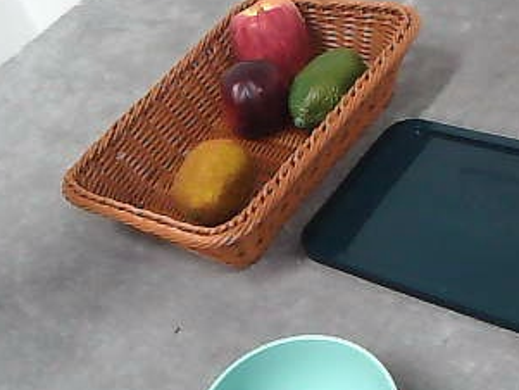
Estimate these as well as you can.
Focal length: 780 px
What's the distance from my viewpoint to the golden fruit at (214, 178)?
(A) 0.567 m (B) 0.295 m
(A) 0.567 m

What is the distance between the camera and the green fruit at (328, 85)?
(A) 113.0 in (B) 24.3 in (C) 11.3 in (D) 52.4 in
(B) 24.3 in

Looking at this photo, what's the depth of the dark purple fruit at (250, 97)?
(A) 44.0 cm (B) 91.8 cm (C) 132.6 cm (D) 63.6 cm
(D) 63.6 cm

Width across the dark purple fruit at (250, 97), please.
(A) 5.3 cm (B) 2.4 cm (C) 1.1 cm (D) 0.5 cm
(A) 5.3 cm

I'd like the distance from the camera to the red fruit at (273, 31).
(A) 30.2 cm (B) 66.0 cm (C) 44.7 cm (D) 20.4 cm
(B) 66.0 cm

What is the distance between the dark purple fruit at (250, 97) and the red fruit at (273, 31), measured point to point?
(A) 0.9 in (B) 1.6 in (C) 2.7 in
(C) 2.7 in

